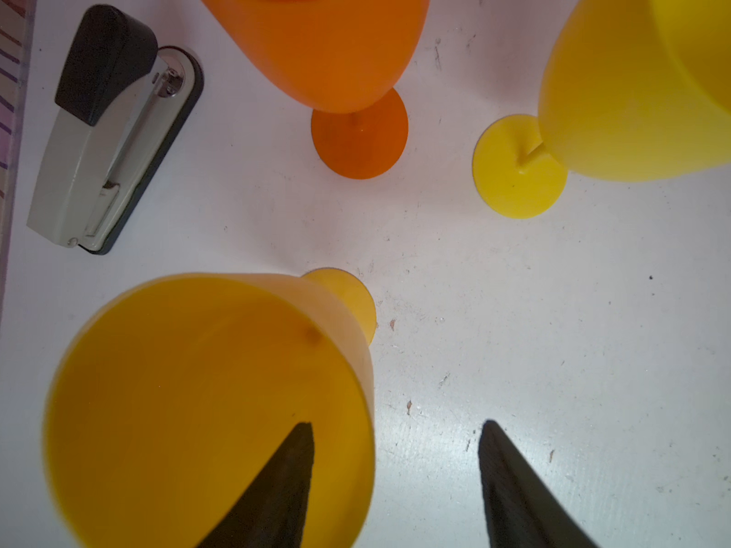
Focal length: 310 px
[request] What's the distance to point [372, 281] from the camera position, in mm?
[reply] about 245mm
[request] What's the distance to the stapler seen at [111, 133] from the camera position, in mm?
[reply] about 213mm
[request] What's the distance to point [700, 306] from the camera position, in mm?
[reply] about 227mm
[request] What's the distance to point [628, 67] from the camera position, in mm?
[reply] about 80mm
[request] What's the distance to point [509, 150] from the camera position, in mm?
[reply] about 230mm
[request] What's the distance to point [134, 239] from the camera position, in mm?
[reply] about 256mm
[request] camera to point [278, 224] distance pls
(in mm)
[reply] about 248mm
